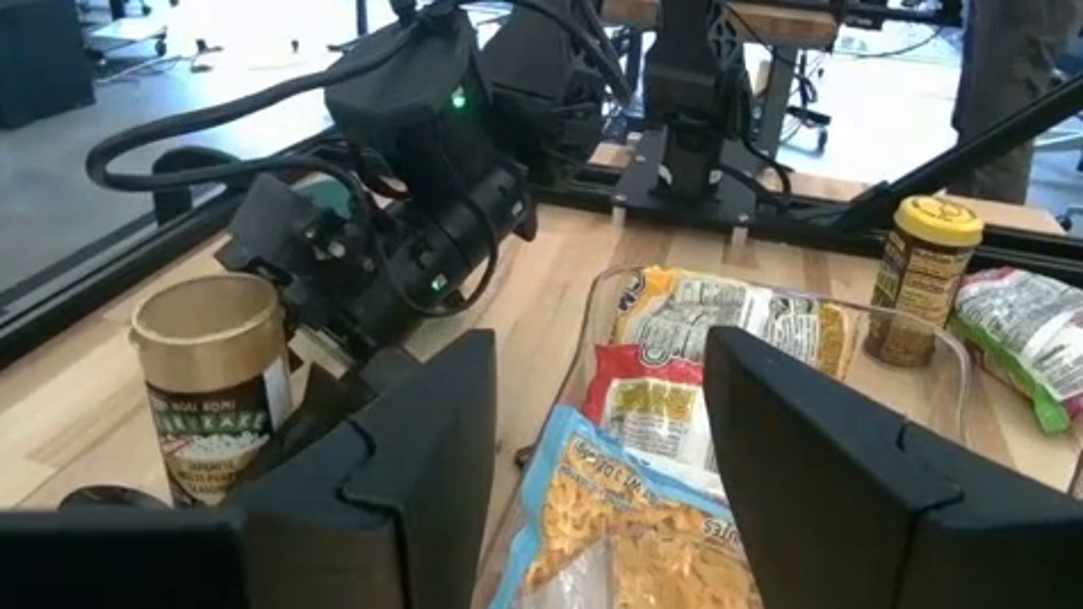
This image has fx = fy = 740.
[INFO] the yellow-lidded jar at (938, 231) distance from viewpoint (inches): 17.7
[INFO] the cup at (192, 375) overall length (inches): 3.3
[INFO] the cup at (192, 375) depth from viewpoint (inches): 11.3
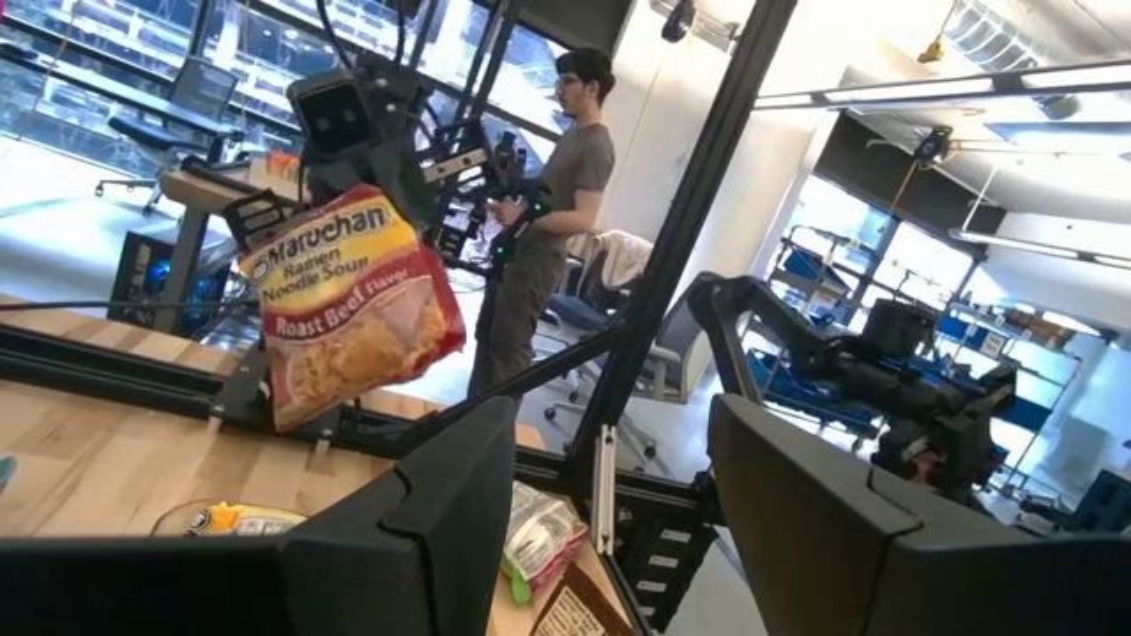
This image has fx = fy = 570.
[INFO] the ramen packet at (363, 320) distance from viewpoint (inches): 12.0
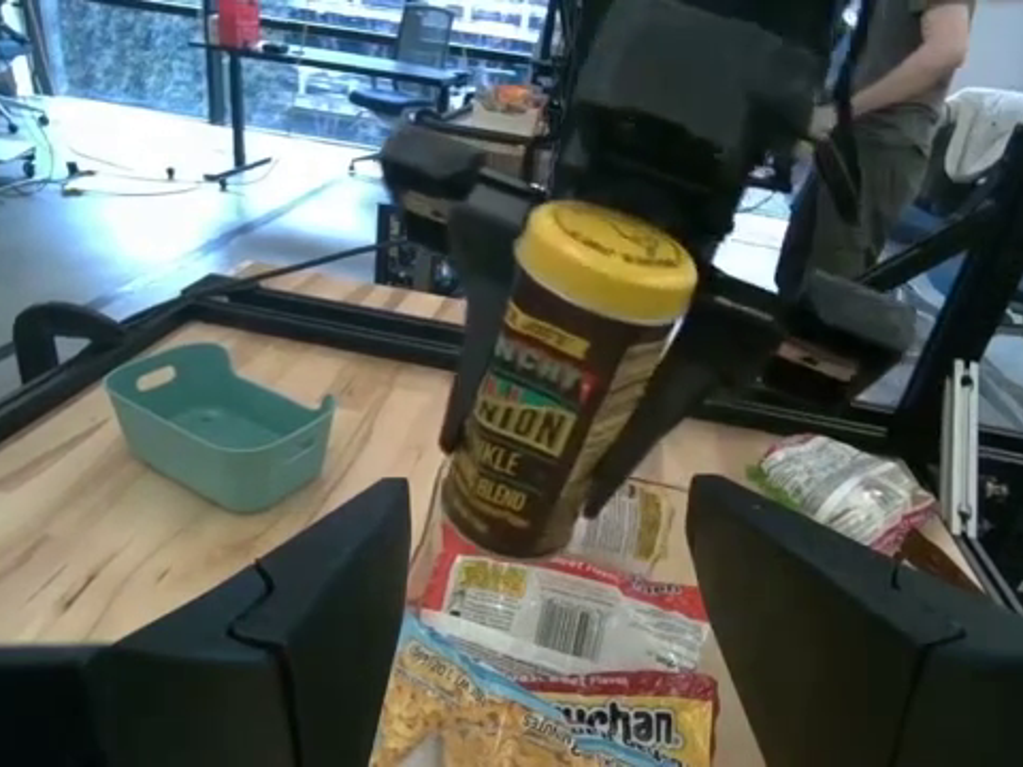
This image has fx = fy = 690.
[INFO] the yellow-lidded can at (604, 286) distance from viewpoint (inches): 6.7
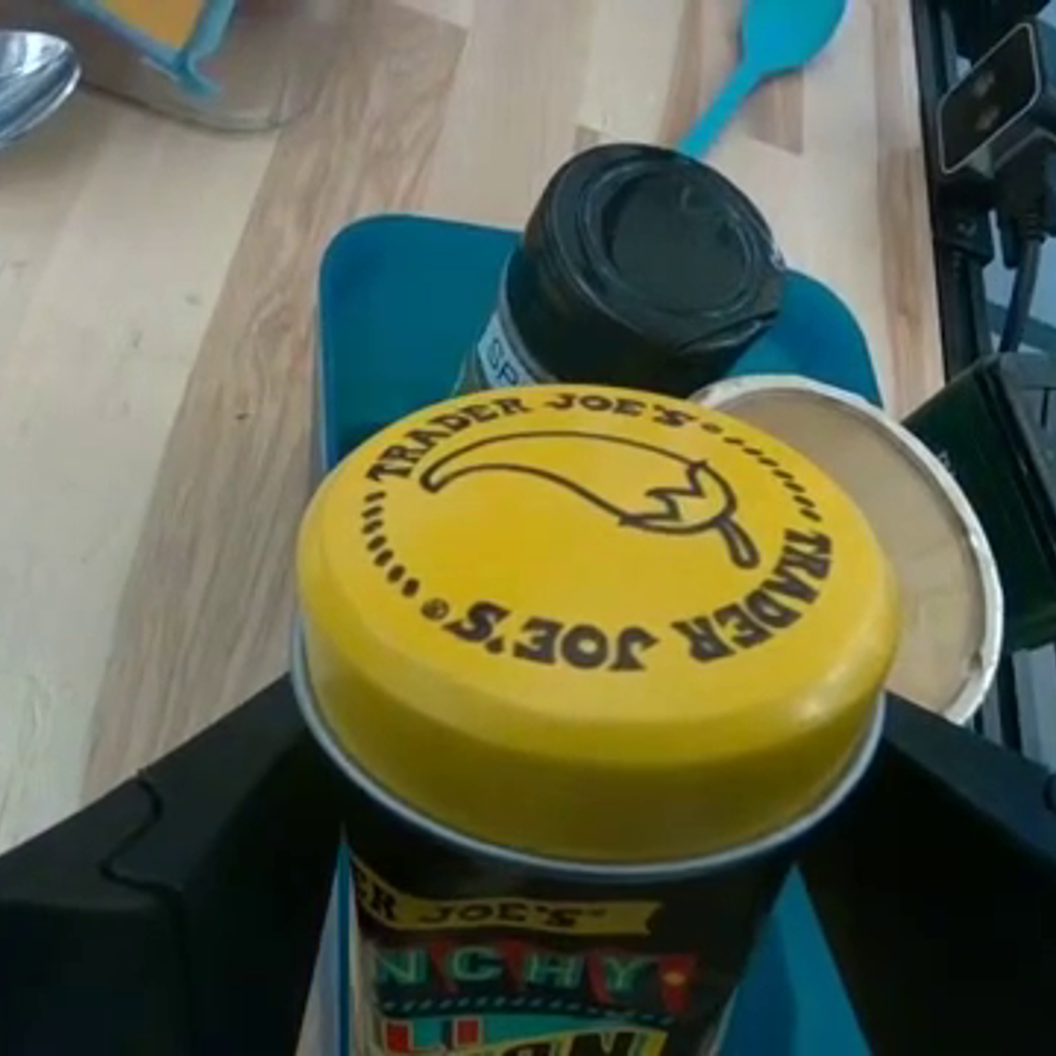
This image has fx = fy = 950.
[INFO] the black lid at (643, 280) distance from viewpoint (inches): 6.1
